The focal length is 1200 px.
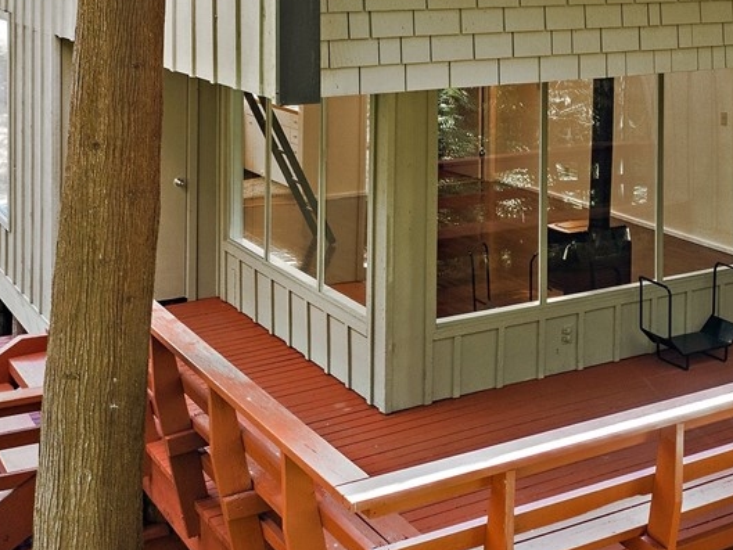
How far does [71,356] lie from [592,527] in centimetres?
219

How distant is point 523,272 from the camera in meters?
7.28

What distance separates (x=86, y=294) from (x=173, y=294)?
4.23m

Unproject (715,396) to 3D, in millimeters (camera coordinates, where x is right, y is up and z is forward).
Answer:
(1341, -474, 4520)

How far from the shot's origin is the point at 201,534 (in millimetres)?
5805

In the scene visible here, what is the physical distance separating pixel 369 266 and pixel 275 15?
2373 mm

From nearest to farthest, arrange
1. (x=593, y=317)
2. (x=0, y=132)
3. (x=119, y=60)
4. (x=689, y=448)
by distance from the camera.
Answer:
(x=119, y=60), (x=689, y=448), (x=593, y=317), (x=0, y=132)

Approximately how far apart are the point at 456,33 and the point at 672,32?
129 centimetres

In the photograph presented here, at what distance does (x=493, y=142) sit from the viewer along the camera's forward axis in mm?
7087

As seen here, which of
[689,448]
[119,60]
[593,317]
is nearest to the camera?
[119,60]

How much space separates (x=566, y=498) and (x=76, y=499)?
6.77 feet

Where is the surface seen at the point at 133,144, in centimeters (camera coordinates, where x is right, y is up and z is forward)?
(-92, 52, 491)

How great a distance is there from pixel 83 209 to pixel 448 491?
1898mm

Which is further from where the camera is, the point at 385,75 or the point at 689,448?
the point at 689,448

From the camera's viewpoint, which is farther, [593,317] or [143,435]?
[593,317]

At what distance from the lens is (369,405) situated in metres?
7.08

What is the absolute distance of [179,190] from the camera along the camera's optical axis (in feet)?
29.9

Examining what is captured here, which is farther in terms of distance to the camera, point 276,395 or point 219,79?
point 276,395

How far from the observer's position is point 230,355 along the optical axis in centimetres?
802

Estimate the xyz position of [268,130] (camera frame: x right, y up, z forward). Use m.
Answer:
(-0.66, 0.99, 8.26)

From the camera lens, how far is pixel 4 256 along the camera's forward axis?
36.3 ft

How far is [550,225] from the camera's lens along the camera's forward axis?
24.0 feet

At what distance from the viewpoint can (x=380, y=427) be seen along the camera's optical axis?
6.75 metres
